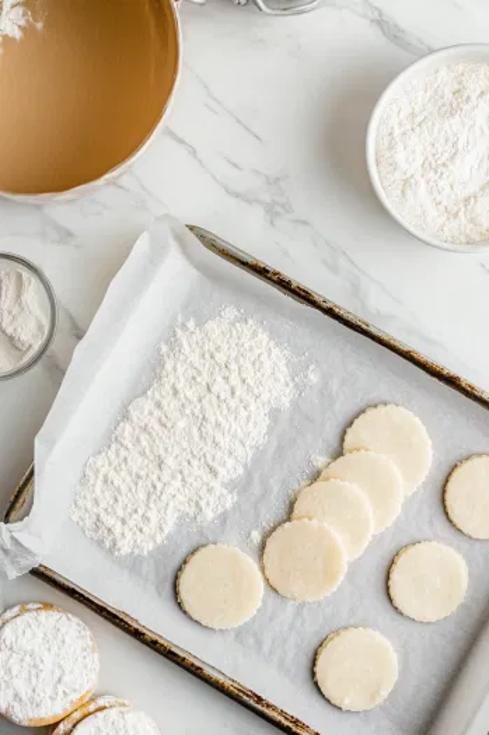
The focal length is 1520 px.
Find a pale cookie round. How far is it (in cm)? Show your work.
Location: (394, 441)
Endpoints: (359, 416), (429, 468)
Size in pixels = sqrt((429 - 359)**2 + (468 - 416)**2) = 87 px
Actual size ~ 6.2 cm
Depth = focal length * actual size / size in pixels = 1520 * 6.2 / 87 = 108.3 cm
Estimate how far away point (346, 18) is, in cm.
110.2
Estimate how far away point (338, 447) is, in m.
1.092
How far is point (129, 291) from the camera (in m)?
1.083
